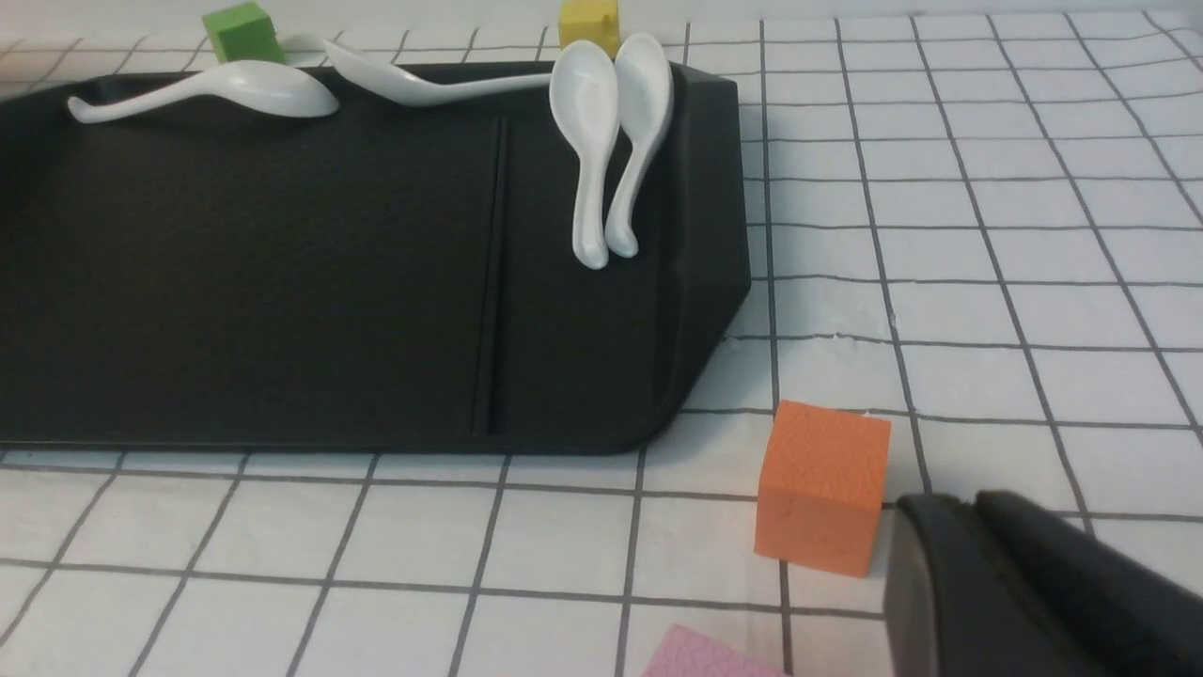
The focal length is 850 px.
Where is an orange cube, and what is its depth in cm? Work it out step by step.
Pixel: (829, 445)
Edge pixels: (806, 565), (836, 411)
Size in pixels = √((836 − 806)² + (565 − 411)²) = 157 px
Real size ≈ 4.8 cm
Distance = focal length × real size / size in pixels = 850 × 4.8 / 157 = 26.0 cm
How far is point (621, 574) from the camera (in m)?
0.264
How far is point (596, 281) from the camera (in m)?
0.367
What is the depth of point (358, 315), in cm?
35.9
